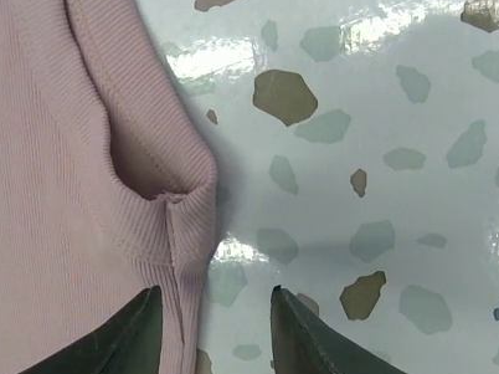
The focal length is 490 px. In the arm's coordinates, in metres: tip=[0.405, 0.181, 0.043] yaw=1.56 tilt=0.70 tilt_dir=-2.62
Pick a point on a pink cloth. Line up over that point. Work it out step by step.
Pink cloth: pixel (17, 162)
Spot straight below the gripper: (249, 268)
Gap right in the picture ≈ -0.099 m
Gap up in the picture ≈ 0.034 m
Picture right, in the arm's axes = (cos(yaw), sin(yaw)) = (cos(1.56), sin(1.56)) = (0.011, 1.000)
Picture up, in the arm's axes = (-sin(yaw), cos(yaw)) = (-1.000, 0.011)
Move = gap right * picture right + gap up * picture up = -0.099 * (0.011, 1.000) + 0.034 * (-1.000, 0.011) = (-0.035, -0.099) m
Goal = tip + move = (0.405, 0.181) + (-0.035, -0.099) = (0.370, 0.082) m
Distance to move = sqrt((-0.035)^2 + (-0.099)^2) = 0.105 m
Lined up to begin with (within 0.02 m)? 0.105 >= 0.02, so no
